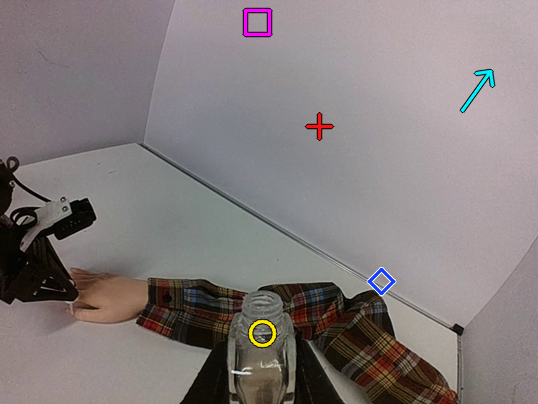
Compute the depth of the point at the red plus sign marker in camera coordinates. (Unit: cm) 65.0
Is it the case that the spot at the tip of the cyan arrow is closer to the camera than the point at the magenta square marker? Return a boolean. true
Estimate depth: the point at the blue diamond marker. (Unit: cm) 66.2
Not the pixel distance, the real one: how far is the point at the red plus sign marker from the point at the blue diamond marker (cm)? 40.6
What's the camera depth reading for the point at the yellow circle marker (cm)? 8.2
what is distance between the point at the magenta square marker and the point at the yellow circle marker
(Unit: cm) 76.3
